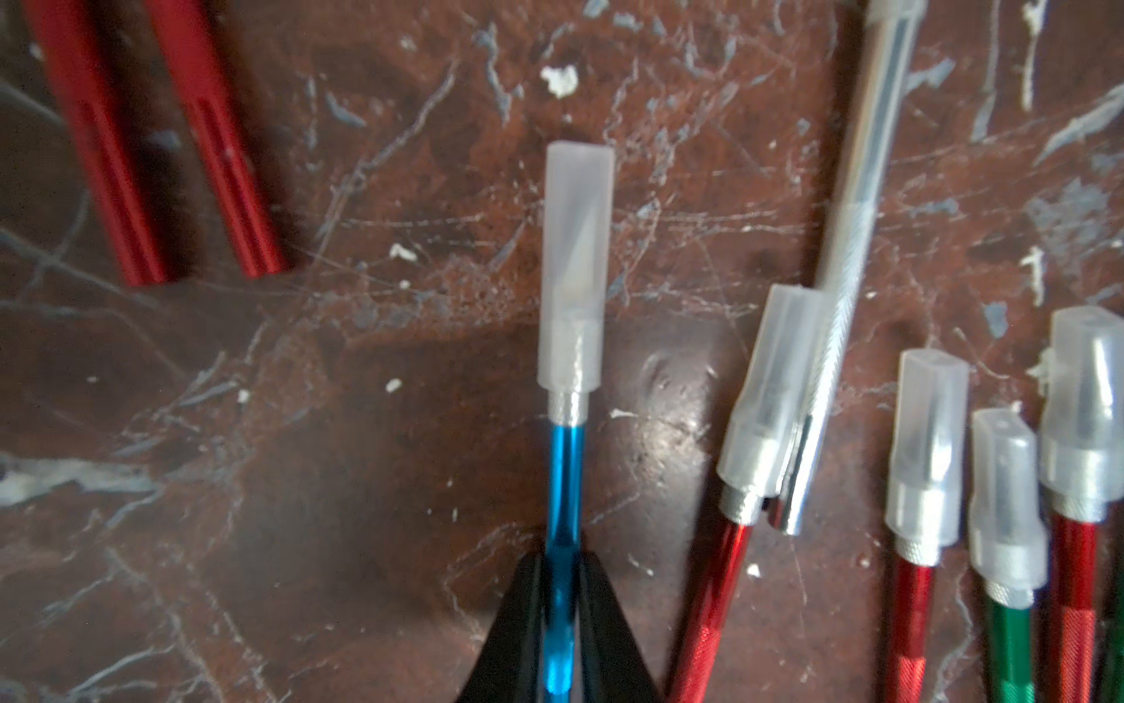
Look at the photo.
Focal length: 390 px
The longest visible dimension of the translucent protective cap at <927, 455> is 4.7 centimeters.
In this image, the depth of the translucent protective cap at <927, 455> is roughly 8.5 centimeters.
